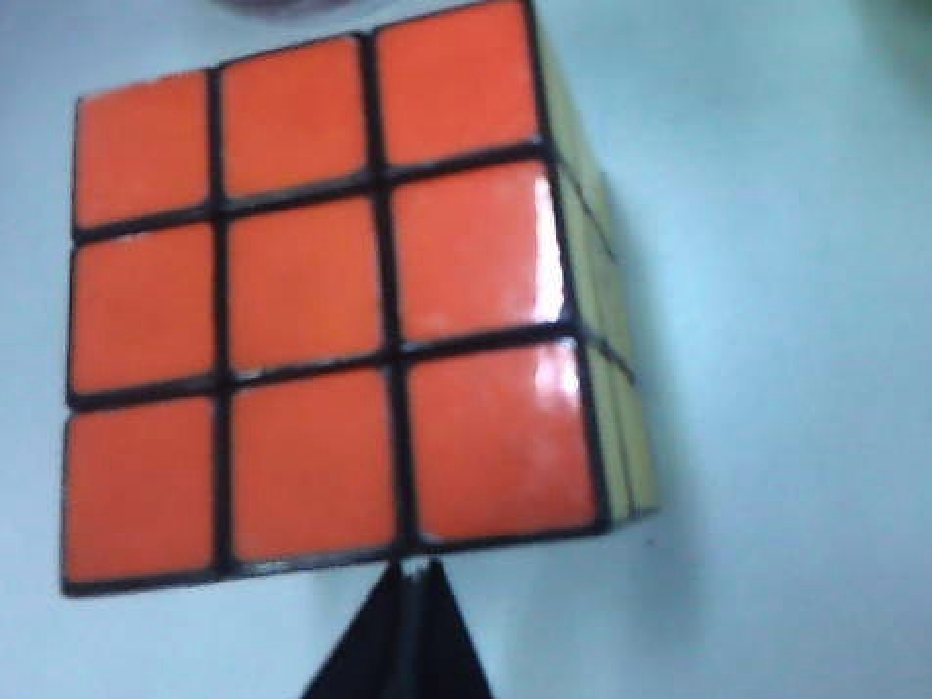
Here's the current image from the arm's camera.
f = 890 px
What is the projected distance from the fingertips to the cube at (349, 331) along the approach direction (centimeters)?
1.3
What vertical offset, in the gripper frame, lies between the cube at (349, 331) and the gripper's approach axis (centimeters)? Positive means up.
2.3
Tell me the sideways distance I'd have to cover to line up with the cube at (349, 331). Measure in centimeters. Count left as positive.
0.7
